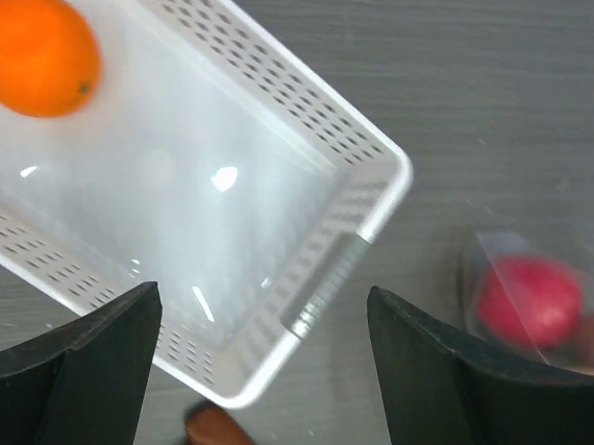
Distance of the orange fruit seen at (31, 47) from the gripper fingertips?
0.216 meters.
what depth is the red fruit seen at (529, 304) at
0.318 meters.
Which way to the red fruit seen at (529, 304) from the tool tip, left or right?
Right.
